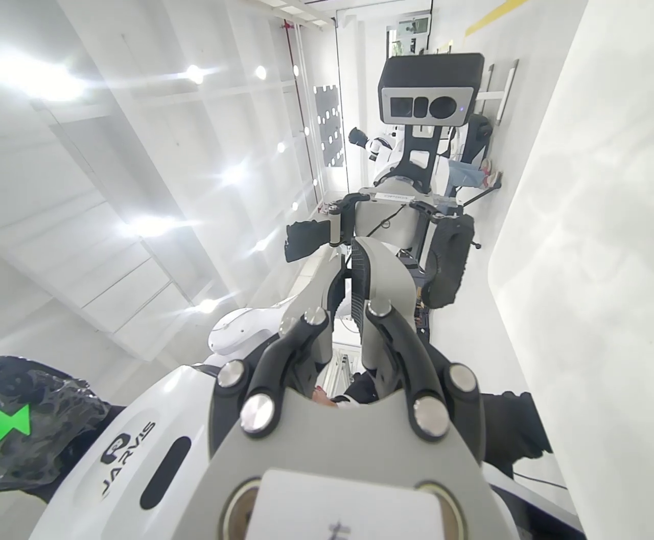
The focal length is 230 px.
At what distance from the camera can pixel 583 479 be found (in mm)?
223

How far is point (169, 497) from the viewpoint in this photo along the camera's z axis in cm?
28.5

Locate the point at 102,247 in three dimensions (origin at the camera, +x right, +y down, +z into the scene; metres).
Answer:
(-3.092, -0.058, 2.886)

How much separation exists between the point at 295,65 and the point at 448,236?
6977 mm

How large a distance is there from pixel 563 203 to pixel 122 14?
495.7cm

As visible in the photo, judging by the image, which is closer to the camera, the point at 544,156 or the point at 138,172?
the point at 544,156

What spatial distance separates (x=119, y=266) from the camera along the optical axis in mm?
3034

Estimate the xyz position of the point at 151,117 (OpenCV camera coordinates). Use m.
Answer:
(-2.694, -1.860, 3.140)

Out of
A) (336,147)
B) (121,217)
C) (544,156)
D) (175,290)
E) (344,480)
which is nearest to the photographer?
(344,480)

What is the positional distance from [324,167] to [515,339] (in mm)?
6670

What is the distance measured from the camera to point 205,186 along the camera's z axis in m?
3.83

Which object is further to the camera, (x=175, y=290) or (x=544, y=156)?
(x=175, y=290)

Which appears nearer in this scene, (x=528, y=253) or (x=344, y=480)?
(x=344, y=480)

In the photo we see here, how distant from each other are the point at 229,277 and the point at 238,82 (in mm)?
3643

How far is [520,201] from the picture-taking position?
0.40m

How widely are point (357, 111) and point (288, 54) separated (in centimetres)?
194.9

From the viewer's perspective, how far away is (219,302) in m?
4.26

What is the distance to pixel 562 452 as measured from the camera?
255 mm

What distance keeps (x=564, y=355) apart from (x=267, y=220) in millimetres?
5227

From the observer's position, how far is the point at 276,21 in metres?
4.89

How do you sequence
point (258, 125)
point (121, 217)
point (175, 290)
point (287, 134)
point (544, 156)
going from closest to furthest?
point (544, 156) → point (121, 217) → point (175, 290) → point (258, 125) → point (287, 134)

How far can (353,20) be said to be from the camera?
193.87 inches

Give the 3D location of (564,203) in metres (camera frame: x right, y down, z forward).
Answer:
(0.276, -0.062, 0.288)
